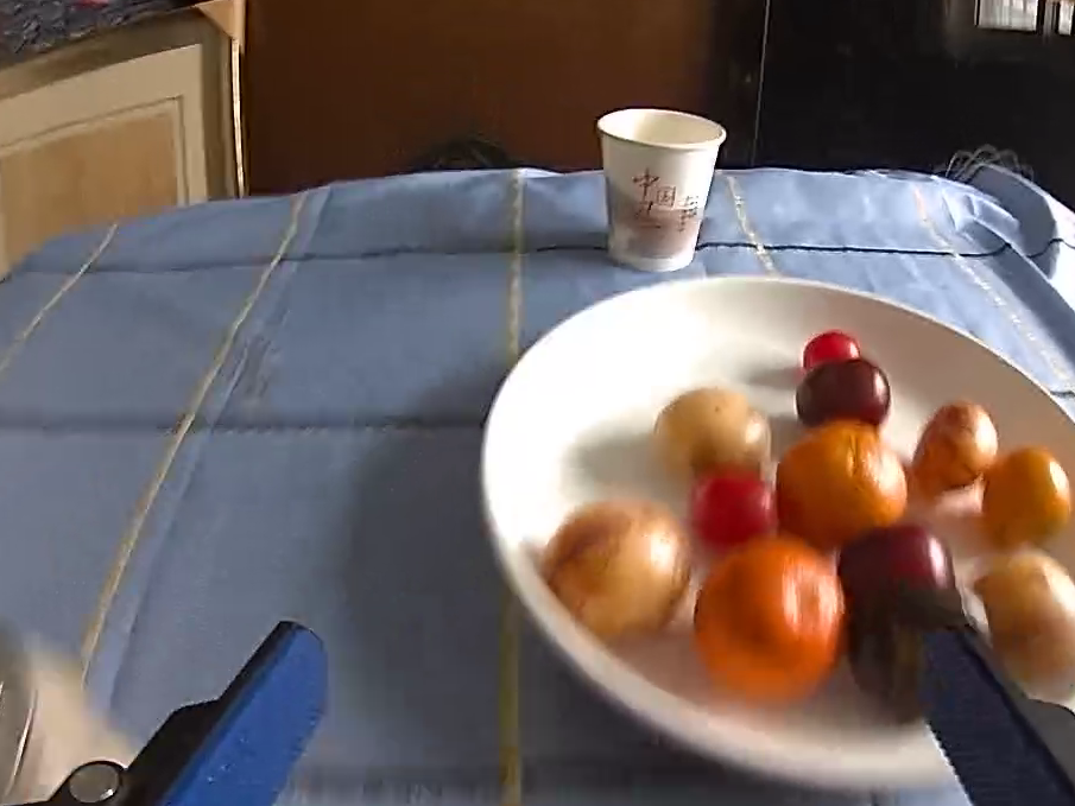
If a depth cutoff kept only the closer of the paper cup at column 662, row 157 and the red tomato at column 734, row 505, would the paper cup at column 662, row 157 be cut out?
Yes.
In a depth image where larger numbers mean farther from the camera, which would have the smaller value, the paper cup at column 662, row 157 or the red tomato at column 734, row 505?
The red tomato.
